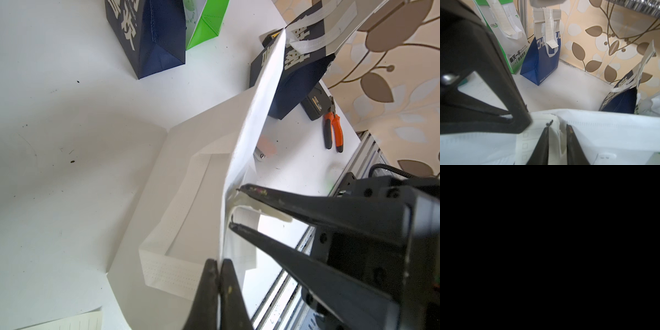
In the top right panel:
Q: Give the horizontal offset in the image from the fingertips to the receipt near (531,135). Give it in inches. Roughly is fine. Format: JSON Count left as positive.
A: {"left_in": 1}
